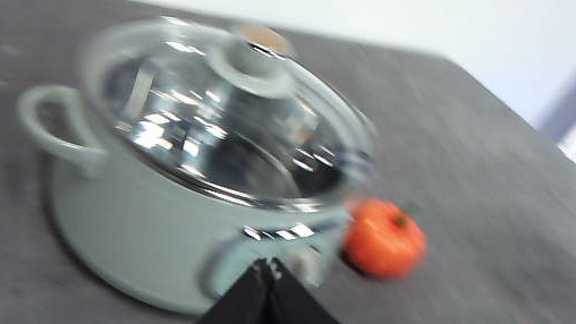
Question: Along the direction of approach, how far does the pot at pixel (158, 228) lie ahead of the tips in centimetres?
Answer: 19

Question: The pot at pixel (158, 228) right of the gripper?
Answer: No.

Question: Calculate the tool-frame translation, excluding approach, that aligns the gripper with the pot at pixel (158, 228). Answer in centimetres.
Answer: 7 to the left, then 8 down

